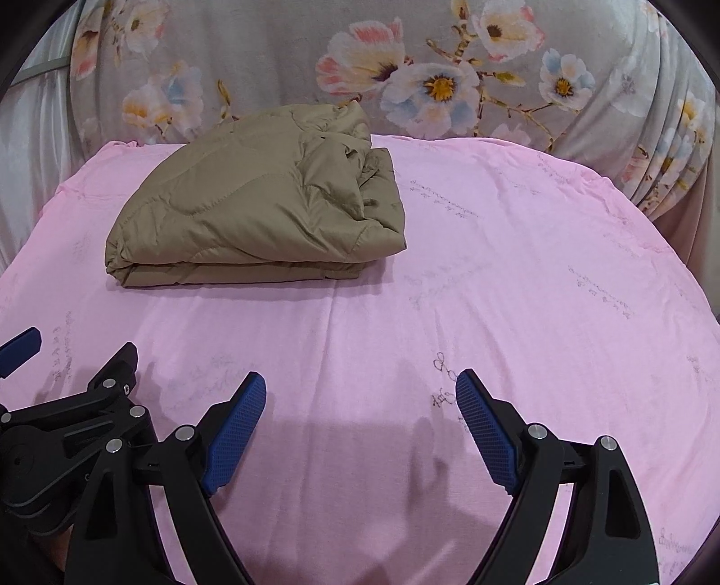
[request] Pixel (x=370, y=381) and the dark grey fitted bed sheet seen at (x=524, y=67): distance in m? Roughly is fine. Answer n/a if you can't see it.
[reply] n/a
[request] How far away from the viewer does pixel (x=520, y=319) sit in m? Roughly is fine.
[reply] 0.19 meters.
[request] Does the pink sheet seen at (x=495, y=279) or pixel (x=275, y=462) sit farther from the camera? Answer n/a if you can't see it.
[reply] The pink sheet seen at (x=495, y=279).
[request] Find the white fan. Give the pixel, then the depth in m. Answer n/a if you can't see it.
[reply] n/a
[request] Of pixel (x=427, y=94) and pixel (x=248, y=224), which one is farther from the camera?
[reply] Pixel (x=427, y=94).
